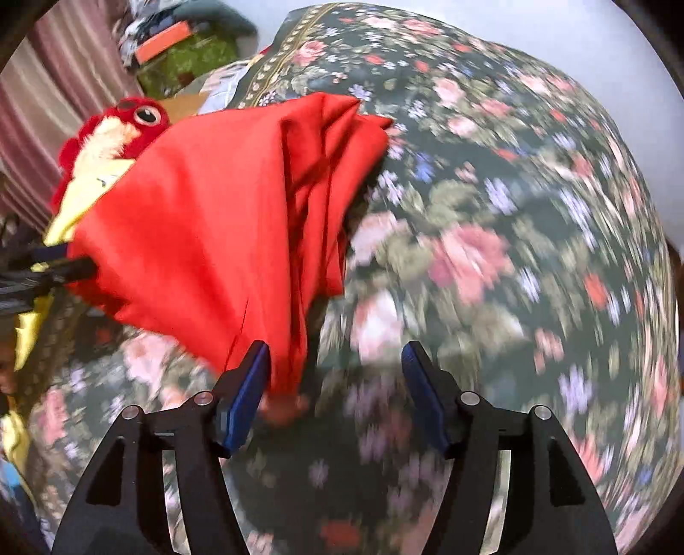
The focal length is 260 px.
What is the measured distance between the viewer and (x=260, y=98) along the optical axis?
296 mm

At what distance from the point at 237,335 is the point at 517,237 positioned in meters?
0.169

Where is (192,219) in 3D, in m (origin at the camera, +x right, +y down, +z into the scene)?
(-0.092, -0.041, 0.151)

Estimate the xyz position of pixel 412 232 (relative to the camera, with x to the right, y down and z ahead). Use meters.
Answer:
(0.048, -0.030, 0.155)

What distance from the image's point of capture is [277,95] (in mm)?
293

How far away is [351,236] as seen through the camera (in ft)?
0.560

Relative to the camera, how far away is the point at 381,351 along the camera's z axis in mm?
125

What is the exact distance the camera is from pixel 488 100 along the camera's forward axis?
244 mm

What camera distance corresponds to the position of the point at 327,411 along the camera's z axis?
119mm

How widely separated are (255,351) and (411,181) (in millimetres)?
160

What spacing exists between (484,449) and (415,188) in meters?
0.170

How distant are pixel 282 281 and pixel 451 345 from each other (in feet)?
0.285

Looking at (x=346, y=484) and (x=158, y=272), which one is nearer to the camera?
(x=346, y=484)

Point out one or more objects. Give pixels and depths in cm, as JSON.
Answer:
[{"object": "bedspread", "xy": [492, 214], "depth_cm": 14.3}, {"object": "garment", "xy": [222, 222], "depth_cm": 14.4}]

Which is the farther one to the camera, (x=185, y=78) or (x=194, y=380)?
(x=185, y=78)

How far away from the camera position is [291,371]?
0.120 m

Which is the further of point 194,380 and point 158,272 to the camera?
point 194,380

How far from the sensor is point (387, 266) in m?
0.148
